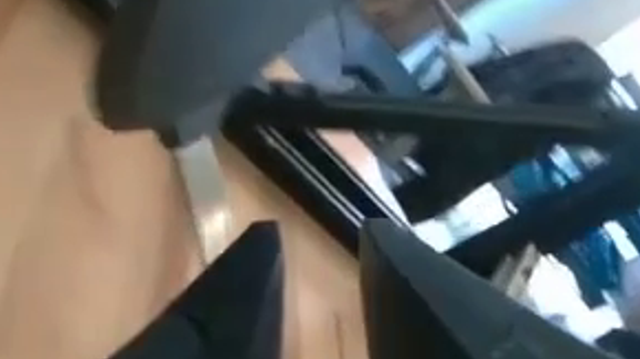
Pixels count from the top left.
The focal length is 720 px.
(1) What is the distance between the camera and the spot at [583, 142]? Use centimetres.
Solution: approx. 49.2 cm
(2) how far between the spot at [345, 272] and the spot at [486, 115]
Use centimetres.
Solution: approx. 14.6 cm
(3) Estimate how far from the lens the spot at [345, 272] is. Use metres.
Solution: approx. 0.515 m
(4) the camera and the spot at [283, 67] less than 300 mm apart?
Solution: no
